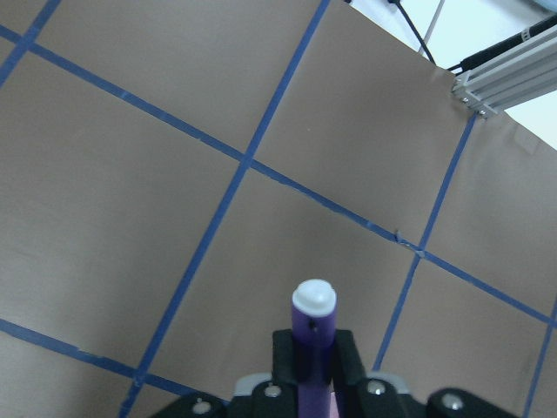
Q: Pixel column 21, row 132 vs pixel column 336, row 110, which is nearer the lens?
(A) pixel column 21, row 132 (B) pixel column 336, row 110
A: (A) pixel column 21, row 132
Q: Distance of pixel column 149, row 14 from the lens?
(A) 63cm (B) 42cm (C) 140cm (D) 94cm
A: (B) 42cm
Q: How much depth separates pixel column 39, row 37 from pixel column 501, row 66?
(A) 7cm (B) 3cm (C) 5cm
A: (A) 7cm
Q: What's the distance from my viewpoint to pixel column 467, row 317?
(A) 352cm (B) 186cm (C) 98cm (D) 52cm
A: (D) 52cm
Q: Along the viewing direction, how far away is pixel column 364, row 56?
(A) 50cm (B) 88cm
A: (A) 50cm
